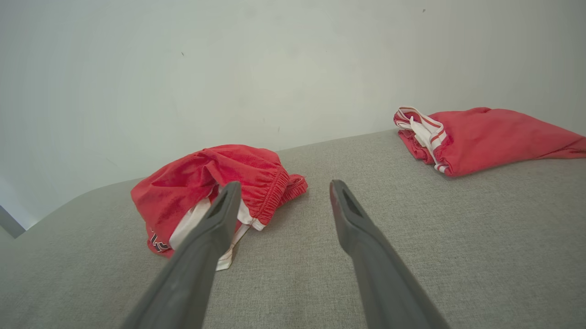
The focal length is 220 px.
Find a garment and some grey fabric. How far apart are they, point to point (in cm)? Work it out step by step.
Garment: pixel (174, 195), depth ≈ 21.7 cm
Grey fabric: pixel (483, 230), depth ≈ 19.9 cm
Gap across the image ≈ 29.2 cm
Depth gap = 21.7 - 19.9 = 1.8 cm
Distance = √(gap across the image² + depth gap²) = √(29.2² + 1.8²) = 29.3 cm
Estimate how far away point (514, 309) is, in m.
0.145
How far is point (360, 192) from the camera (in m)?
0.279
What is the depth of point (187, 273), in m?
0.064
